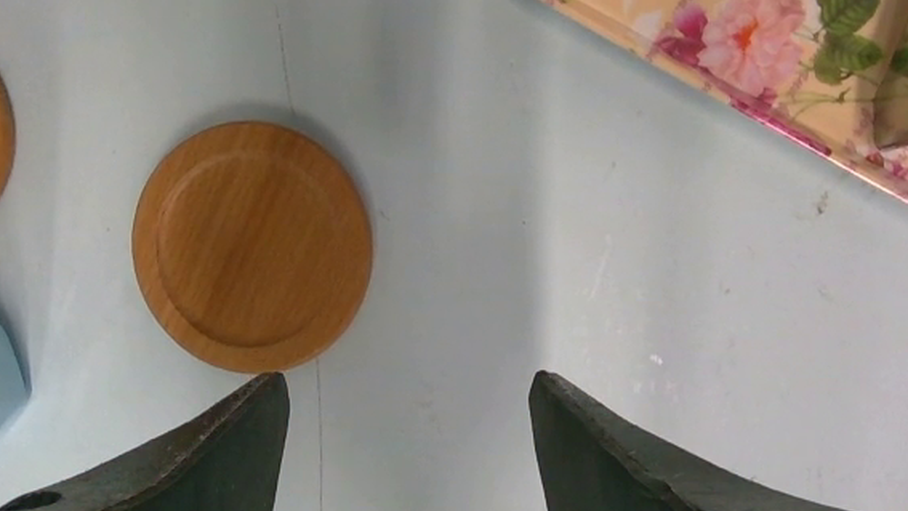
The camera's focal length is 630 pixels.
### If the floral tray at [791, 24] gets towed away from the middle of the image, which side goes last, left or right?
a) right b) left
b

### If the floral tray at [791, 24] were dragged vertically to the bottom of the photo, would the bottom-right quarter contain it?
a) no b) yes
b

